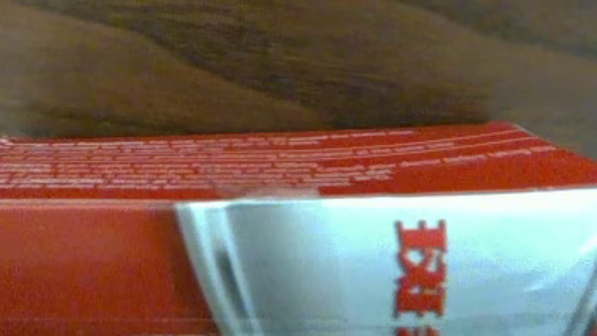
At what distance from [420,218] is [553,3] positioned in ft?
0.165

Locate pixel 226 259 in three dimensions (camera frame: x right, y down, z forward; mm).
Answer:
(-8, 10, 54)

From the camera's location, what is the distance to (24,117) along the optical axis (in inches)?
3.16

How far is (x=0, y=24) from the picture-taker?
0.074m

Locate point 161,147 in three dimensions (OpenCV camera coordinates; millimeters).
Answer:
(-20, -3, 73)

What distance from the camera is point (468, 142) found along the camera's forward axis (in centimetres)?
7.8

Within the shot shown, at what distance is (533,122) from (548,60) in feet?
0.035

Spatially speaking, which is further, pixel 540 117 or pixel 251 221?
pixel 540 117

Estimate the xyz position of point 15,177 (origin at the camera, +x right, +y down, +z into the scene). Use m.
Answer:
(-0.034, 0.001, 0.058)

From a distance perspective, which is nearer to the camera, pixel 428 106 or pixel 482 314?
pixel 482 314

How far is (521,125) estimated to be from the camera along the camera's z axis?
0.091 m

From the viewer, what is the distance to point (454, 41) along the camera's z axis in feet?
0.275

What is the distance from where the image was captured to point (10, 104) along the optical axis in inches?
3.12

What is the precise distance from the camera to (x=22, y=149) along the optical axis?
0.071 m

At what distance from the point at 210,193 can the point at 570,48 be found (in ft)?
0.217

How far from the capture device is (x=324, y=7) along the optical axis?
0.260ft

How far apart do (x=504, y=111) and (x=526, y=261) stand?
0.038 meters

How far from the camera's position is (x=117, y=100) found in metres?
0.081

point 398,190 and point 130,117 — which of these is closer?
point 398,190

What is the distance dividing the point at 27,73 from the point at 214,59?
0.099 feet

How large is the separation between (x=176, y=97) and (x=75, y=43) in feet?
0.059
